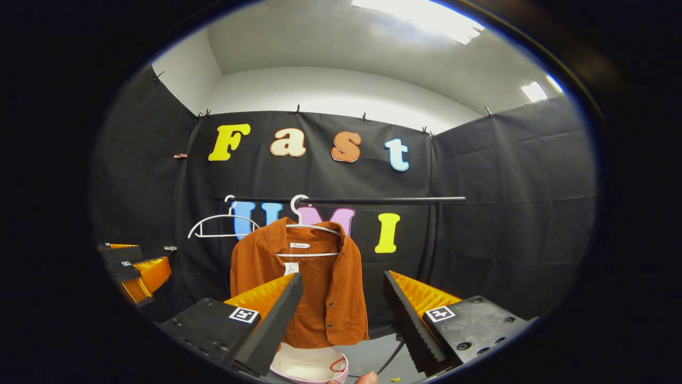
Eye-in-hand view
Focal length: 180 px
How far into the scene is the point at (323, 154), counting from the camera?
around 1071 mm
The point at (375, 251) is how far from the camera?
around 1036 mm
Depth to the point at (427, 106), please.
around 1797 mm
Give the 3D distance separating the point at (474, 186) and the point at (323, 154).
around 1080 mm
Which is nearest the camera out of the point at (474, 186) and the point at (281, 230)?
the point at (281, 230)
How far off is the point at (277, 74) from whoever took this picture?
around 1247 mm
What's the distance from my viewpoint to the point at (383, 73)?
around 1775 mm
